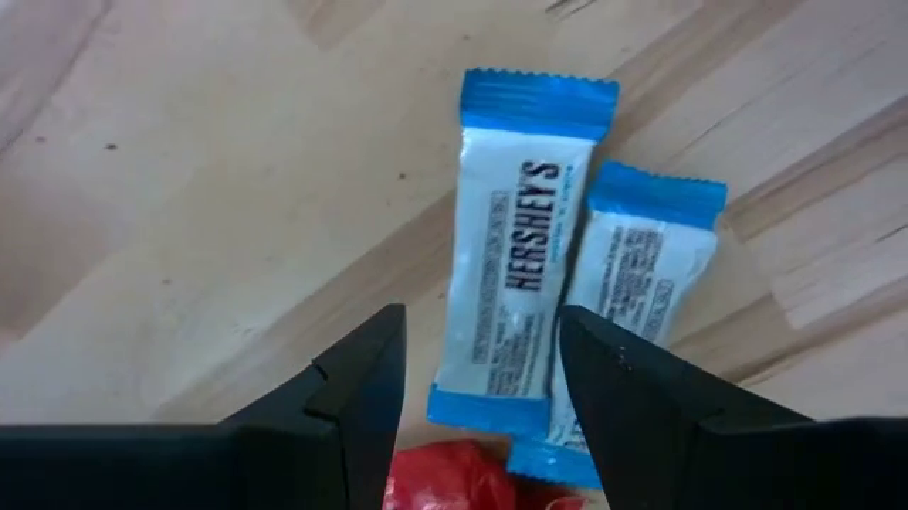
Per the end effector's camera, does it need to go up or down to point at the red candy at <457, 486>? Down.
